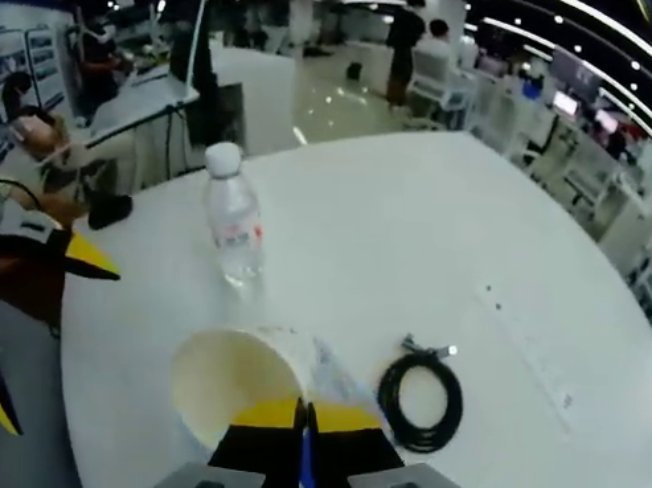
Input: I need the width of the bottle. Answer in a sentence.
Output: The real width of the bottle is roughly 54 mm.
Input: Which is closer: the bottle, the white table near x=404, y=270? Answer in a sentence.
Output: For the bottle versus the white table, closer to the camera is the bottle.
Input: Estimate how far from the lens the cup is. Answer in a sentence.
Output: The camera sees the cup at a depth of 127 mm.
